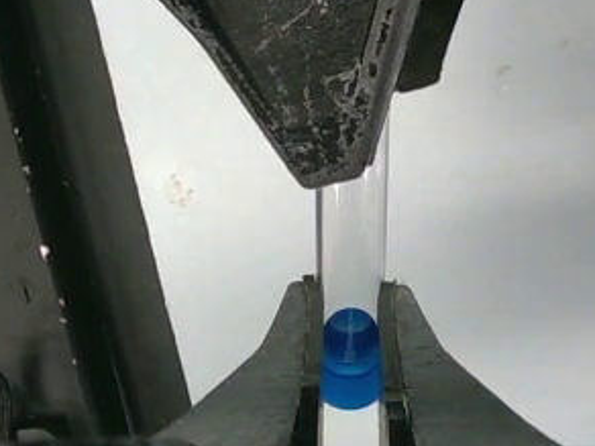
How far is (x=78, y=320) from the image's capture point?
31.6 cm

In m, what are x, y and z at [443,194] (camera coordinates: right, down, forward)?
(0.049, -0.010, 0.264)

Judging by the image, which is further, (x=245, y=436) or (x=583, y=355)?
(x=583, y=355)

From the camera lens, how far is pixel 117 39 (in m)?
0.287

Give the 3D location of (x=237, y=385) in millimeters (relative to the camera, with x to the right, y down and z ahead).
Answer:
(-7, 19, 95)

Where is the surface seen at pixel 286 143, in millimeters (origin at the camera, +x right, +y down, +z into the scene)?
(-2, -12, 125)

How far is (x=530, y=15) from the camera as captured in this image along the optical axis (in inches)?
9.62

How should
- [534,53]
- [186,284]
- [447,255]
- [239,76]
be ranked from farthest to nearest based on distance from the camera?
[186,284] > [447,255] > [534,53] > [239,76]

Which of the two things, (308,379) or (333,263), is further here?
(333,263)

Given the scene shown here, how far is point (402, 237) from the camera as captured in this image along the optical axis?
272mm

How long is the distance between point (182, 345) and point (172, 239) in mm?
41

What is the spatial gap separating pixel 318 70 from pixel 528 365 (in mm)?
186

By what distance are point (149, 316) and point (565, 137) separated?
0.167 m

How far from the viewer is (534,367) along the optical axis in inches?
10.53

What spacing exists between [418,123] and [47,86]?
0.459ft

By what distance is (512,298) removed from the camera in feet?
0.869

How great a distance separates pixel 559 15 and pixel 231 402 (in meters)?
0.195

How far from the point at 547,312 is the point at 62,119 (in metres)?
0.189

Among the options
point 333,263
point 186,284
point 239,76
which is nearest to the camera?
point 239,76

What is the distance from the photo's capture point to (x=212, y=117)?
0.930ft

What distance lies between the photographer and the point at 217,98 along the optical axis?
28.2 centimetres

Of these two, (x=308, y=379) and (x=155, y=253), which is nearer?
(x=308, y=379)

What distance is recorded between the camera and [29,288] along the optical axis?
12.45 inches
